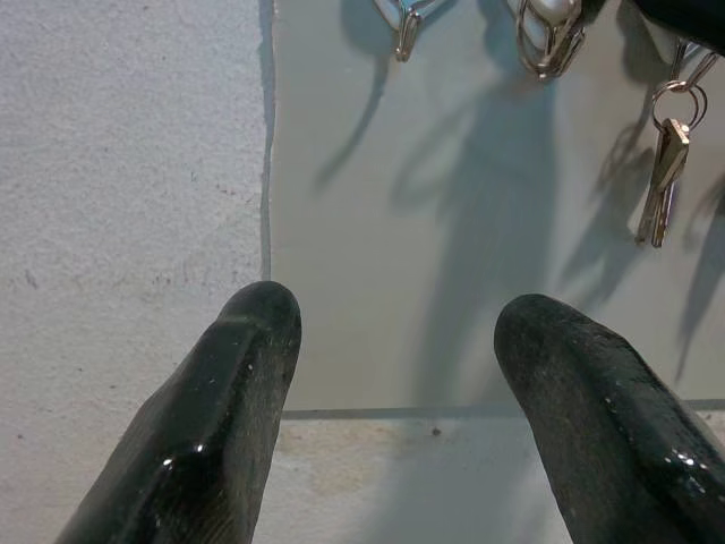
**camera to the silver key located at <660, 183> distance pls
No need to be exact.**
approx. 8 inches

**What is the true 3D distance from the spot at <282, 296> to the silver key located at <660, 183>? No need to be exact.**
approx. 7 inches

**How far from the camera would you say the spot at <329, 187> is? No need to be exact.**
approx. 7 inches

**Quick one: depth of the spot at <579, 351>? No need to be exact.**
approx. 3 inches

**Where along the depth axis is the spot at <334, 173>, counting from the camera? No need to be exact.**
approx. 7 inches

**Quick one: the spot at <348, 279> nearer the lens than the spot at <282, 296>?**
no

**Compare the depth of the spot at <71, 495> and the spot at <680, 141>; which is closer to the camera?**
the spot at <680, 141>

